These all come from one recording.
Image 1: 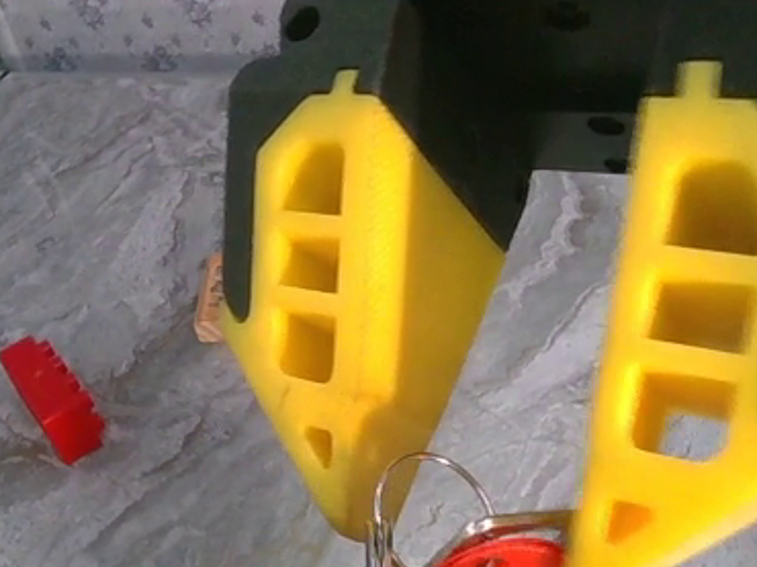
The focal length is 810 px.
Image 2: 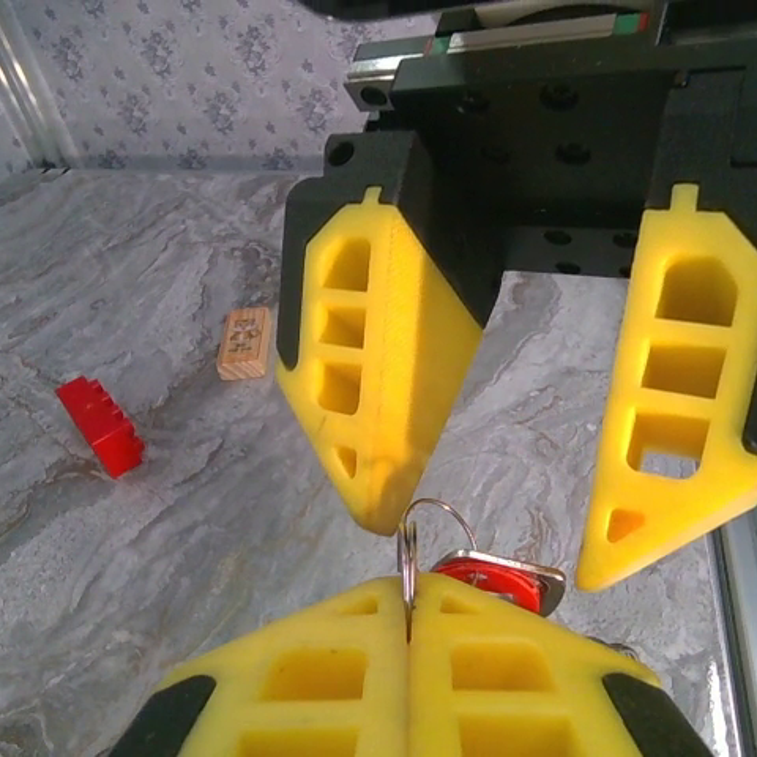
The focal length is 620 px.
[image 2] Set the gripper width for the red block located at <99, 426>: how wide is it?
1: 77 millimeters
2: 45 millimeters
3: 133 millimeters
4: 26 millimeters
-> 4
